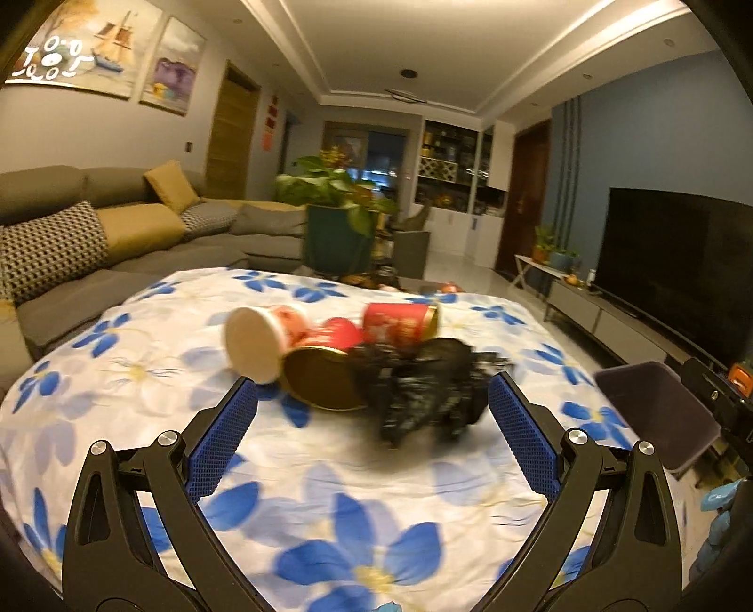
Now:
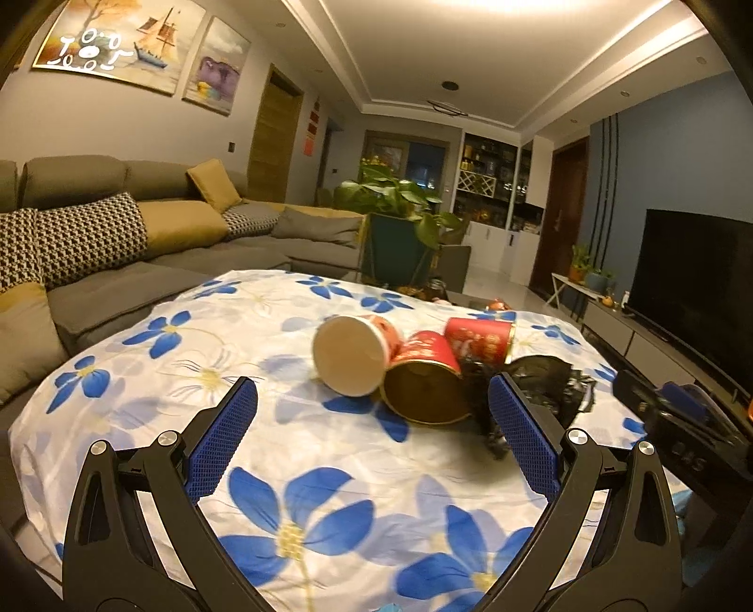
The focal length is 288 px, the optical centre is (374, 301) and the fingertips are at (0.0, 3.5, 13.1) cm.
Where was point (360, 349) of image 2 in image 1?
[258, 337]
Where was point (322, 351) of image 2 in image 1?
[232, 342]
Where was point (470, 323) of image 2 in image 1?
[387, 308]
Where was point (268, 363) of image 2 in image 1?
[188, 356]
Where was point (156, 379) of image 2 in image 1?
[94, 376]
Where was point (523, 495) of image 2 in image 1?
[429, 486]
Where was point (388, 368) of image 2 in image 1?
[284, 356]
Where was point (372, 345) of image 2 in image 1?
[267, 333]
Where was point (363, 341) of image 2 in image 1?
[259, 329]
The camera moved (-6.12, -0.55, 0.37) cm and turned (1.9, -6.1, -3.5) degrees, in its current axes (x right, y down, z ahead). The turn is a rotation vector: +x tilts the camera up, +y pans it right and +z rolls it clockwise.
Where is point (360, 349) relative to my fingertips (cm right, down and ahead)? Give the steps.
In image 1: (258, 337)
Lens distortion: too large to triangulate
Estimated depth ≈ 22.4 cm
Right of the camera = (x - centre x) · depth / focal length = (360 - 374) · 22.4 / 288 = -1.1 cm
Down from the camera = (y - centre y) · depth / focal length = (349 - 301) · 22.4 / 288 = 3.7 cm
From the fingertips = (right, down, depth) - fingertips = (-1.1, 3.7, 22.4) - (0.0, 3.5, 13.1) = (-1.1, 0.2, 9.3) cm
Between the fingers? no
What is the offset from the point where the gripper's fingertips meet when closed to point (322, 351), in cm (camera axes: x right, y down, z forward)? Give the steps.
In image 1: (232, 342)
Lens distortion: too large to triangulate
Estimated depth ≈ 23.6 cm
Right of the camera = (x - centre x) · depth / focal length = (322 - 374) · 23.6 / 288 = -4.3 cm
Down from the camera = (y - centre y) · depth / focal length = (351 - 301) · 23.6 / 288 = 4.1 cm
From the fingertips = (right, down, depth) - fingertips = (-4.3, 4.1, 23.6) - (0.0, 3.5, 13.1) = (-4.3, 0.6, 10.5) cm
Between the fingers? no
